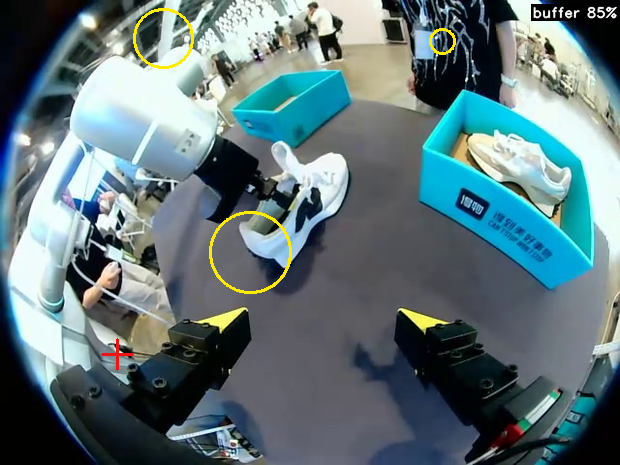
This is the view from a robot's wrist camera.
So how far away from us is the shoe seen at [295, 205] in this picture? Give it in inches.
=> 14.4 inches
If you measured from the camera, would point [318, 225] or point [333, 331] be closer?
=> point [333, 331]
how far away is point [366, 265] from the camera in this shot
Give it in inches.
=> 14.4 inches
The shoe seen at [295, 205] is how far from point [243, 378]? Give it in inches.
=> 14.7 inches
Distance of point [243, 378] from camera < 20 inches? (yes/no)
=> yes
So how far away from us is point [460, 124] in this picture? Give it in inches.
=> 14.7 inches
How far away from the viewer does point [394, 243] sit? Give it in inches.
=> 14.4 inches
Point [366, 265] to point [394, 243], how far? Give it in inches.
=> 2.7 inches
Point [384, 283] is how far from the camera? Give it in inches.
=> 13.4 inches
